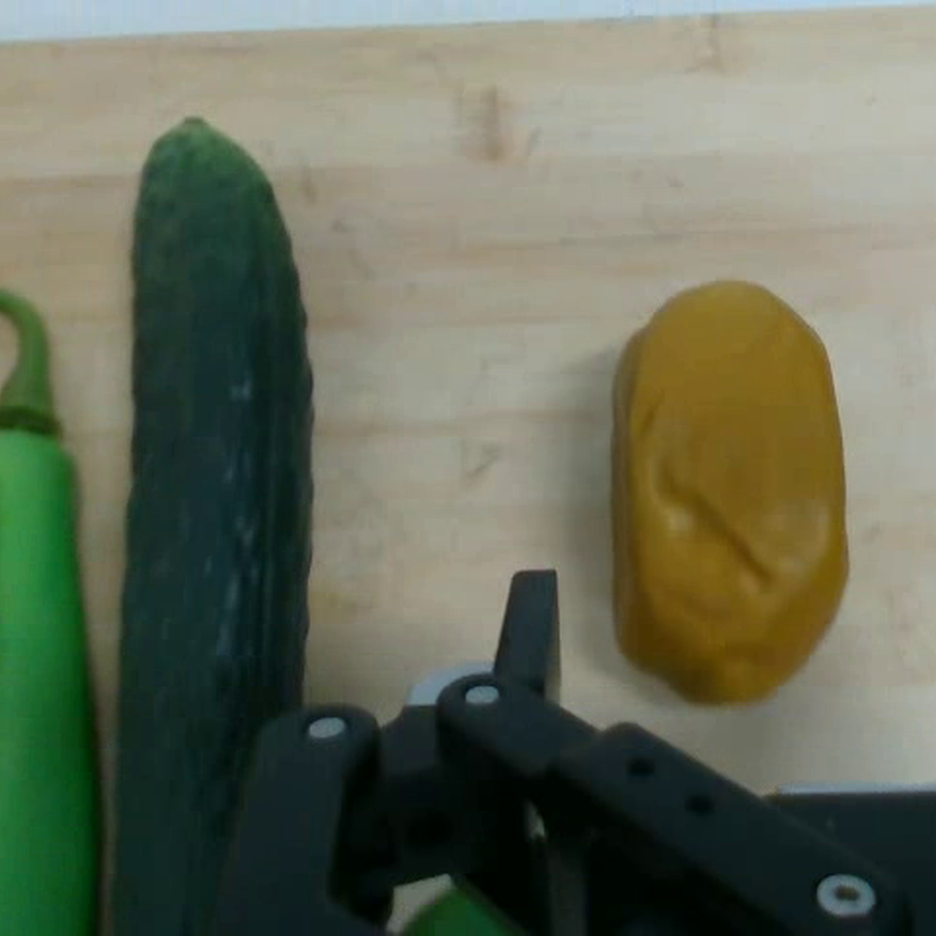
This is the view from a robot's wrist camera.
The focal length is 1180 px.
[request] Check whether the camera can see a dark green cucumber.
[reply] yes
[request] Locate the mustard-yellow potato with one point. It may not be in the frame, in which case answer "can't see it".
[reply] 734,490
